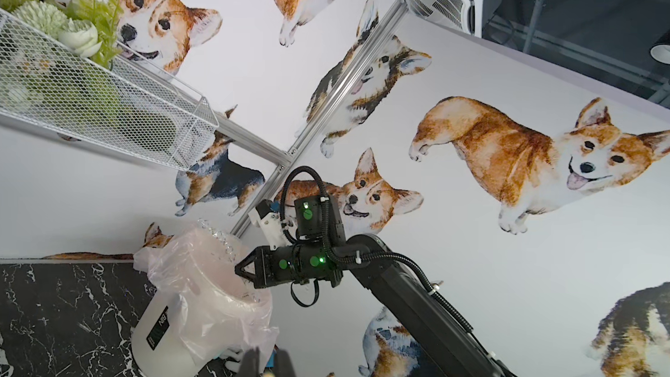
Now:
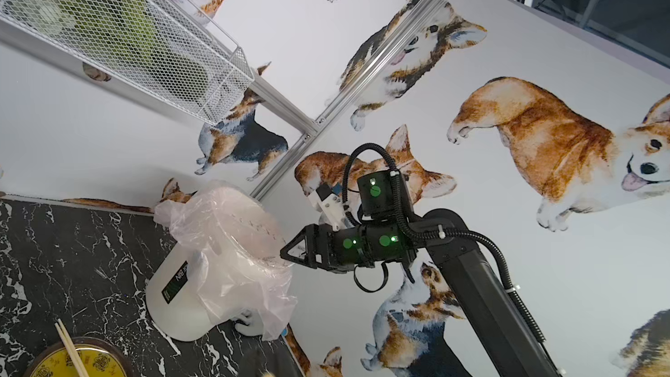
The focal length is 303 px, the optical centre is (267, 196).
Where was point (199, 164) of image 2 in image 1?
[178, 206]
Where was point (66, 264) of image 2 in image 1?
[48, 322]
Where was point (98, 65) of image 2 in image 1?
[67, 132]
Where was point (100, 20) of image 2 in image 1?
[65, 94]
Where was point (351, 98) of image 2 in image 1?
[318, 128]
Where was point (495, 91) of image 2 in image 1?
[445, 110]
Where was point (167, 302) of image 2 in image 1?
[152, 348]
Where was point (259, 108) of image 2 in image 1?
[231, 147]
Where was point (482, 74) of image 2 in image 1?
[434, 96]
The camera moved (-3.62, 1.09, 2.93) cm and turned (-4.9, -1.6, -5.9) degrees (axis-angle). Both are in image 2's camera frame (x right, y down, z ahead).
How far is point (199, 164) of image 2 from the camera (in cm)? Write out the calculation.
Match in image 1: (178, 206)
Lens distortion: small
With the camera's turn undone = (178, 206) rotated by (4.9, 1.6, 5.9) degrees = (188, 171)
Shift in x = 188 - 199 = -11 px
Pixels from centre = 188 - 267 = -79 px
Depth = (focal length * move right - pixels from centre * move ahead) / shift = (303 * (-3.62) - (-79) * 2.93) / (-11) = (-1096.86 - (-231.47)) / (-11) = -865.39 / (-11) = 78.7 cm
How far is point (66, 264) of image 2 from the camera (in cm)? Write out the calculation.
Match in image 1: (48, 322)
Lens distortion: small, but non-square pixels can throw off triangulation
Depth by eye: about 52.8 cm
